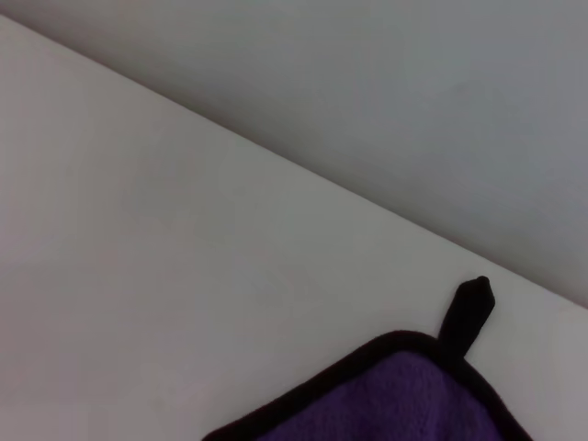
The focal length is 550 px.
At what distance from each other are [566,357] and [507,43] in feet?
0.643

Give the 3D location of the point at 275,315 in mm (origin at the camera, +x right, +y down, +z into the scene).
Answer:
(-14, 51, 304)

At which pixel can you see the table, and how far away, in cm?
(166, 249), 30.7 cm

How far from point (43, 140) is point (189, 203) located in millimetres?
92

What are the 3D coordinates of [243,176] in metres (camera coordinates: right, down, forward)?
(-0.036, -0.029, 0.352)

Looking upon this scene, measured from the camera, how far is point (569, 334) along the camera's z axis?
1.190 ft

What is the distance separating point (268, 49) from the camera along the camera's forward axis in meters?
0.338

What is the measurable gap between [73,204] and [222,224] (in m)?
0.082

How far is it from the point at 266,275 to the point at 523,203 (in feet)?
0.578

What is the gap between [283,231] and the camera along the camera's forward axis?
33.9 cm

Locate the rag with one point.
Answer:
(404, 404)

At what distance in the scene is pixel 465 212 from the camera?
0.392 metres

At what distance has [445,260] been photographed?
360 mm

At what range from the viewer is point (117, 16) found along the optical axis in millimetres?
355

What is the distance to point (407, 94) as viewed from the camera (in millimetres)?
332

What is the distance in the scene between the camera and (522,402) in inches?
12.67
